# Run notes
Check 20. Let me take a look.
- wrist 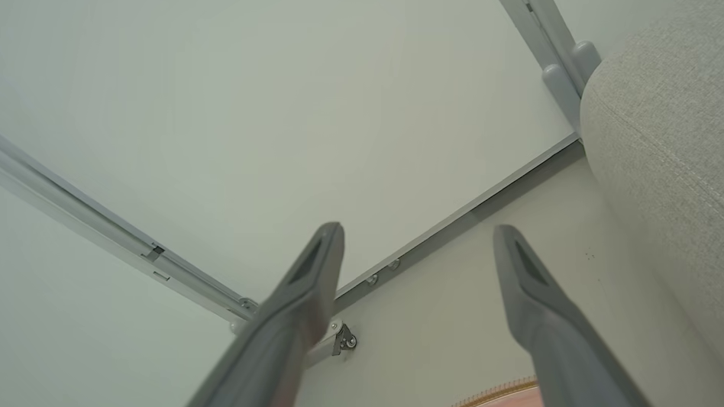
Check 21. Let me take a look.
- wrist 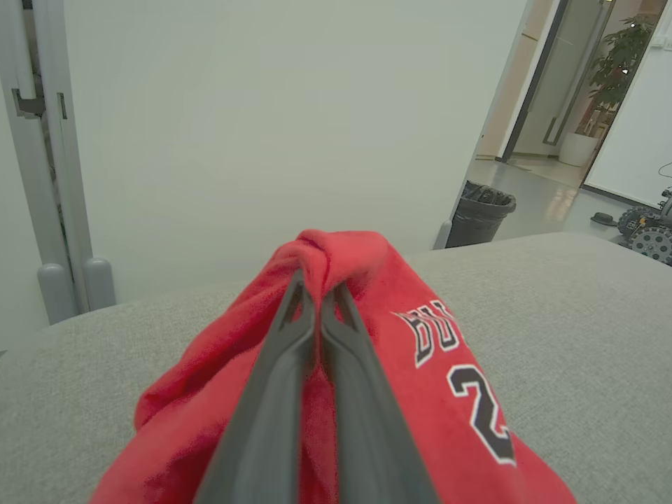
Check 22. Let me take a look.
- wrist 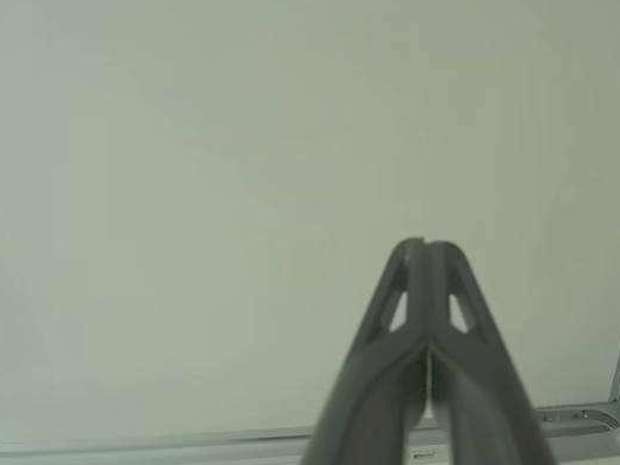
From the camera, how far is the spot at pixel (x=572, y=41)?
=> 27.2 inches
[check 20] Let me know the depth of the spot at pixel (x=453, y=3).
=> 25.5 inches
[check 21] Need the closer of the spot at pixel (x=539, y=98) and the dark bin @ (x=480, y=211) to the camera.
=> the dark bin @ (x=480, y=211)
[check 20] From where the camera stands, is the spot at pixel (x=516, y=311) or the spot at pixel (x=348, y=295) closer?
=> the spot at pixel (x=516, y=311)
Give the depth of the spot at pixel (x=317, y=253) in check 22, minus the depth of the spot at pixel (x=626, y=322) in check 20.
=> 15.4 inches
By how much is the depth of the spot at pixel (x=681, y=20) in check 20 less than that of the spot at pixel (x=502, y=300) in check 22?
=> 24.2 inches
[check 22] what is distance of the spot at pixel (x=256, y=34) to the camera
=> 28.7 inches
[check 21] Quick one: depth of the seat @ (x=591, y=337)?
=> 15.3 inches
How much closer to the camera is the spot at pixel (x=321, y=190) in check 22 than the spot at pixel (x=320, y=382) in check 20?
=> 5.8 inches
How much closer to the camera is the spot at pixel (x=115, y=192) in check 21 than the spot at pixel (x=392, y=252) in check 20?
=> 17.1 inches
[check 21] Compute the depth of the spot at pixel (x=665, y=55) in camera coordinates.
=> 104.1 inches
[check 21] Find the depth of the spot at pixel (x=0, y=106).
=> 15.7 inches
